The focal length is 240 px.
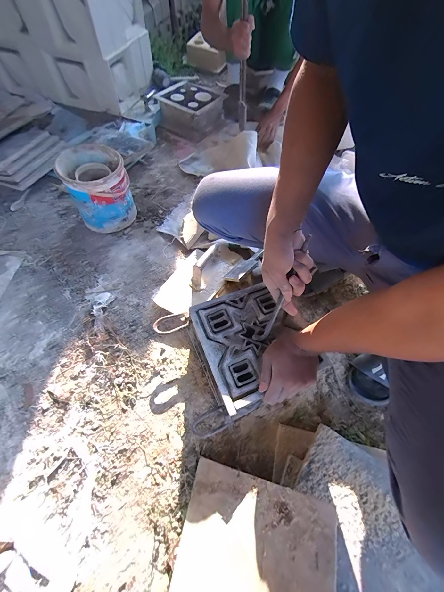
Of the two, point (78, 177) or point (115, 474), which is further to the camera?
point (78, 177)

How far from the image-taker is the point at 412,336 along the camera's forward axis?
242 mm

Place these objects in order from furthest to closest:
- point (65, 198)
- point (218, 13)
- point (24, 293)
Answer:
1. point (218, 13)
2. point (65, 198)
3. point (24, 293)

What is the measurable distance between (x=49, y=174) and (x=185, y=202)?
489 millimetres

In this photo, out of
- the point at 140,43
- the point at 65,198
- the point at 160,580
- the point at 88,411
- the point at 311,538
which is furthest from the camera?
the point at 140,43

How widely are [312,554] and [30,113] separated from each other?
166.8 centimetres

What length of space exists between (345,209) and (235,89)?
3.680 feet

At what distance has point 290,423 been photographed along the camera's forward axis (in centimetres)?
53.4

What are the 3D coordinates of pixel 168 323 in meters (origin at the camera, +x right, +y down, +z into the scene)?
(-0.144, 0.073, 0.641)

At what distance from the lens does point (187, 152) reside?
1036 millimetres

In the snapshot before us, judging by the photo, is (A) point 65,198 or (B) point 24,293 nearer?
(B) point 24,293

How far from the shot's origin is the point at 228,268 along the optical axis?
713mm

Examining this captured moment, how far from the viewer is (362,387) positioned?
1.901 feet

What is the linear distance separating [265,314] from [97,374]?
417mm

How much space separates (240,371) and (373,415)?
14.18 inches

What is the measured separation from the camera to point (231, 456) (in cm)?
51.0

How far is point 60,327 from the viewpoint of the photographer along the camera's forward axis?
2.049ft

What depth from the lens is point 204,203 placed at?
471mm

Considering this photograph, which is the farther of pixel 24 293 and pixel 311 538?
pixel 24 293

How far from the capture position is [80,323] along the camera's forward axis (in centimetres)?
62.2

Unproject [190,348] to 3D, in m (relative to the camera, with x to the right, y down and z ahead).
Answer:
(-0.081, 0.134, 0.608)

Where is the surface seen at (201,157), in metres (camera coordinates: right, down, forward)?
(-0.088, -0.586, 1.014)

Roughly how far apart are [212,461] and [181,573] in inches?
6.61
